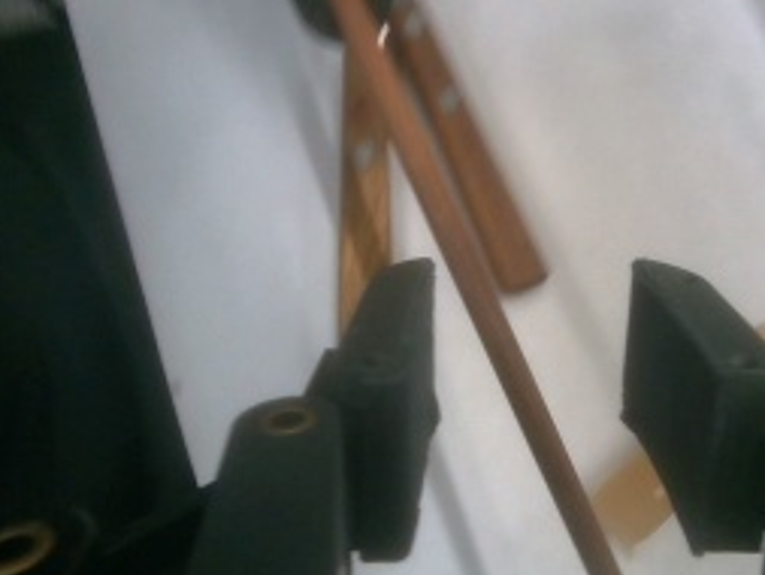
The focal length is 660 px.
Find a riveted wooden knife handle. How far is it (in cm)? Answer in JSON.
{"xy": [509, 243], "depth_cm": 19.4}
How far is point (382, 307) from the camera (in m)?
0.09
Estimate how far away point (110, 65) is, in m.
0.21
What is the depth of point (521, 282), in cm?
19.2
